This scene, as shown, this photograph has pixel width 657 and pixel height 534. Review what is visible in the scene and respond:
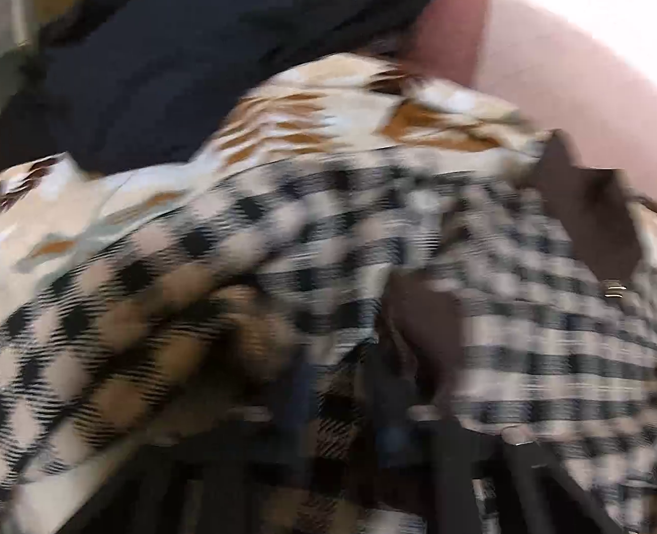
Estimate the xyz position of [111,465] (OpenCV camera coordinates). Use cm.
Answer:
(-8.0, 7.1, 7.5)

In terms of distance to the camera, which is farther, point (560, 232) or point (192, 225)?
point (560, 232)

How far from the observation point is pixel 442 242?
6.64 inches

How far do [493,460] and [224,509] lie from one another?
0.06 m

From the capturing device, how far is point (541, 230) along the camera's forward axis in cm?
19.3

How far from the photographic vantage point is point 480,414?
0.365ft

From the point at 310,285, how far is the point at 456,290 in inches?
2.75

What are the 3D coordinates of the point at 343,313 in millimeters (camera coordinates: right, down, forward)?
(6, 19, 126)

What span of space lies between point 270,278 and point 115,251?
0.07 meters

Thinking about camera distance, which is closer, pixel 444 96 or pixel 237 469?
pixel 237 469

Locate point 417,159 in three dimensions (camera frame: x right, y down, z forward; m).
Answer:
(0.050, -0.061, 0.166)

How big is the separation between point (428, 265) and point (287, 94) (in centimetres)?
21.6

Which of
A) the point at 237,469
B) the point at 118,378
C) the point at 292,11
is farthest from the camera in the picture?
the point at 292,11

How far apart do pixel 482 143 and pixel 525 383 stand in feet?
0.88

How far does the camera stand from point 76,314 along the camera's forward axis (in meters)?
0.08

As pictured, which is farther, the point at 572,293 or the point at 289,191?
the point at 572,293

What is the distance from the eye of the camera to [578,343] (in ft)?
0.45

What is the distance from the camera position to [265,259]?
5.09 inches

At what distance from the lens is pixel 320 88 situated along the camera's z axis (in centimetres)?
27.0

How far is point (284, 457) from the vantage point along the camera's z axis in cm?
6.2

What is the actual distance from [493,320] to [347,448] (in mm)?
91

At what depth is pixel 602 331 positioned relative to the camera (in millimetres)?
142

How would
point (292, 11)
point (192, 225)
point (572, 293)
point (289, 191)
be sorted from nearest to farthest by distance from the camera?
1. point (192, 225)
2. point (289, 191)
3. point (572, 293)
4. point (292, 11)
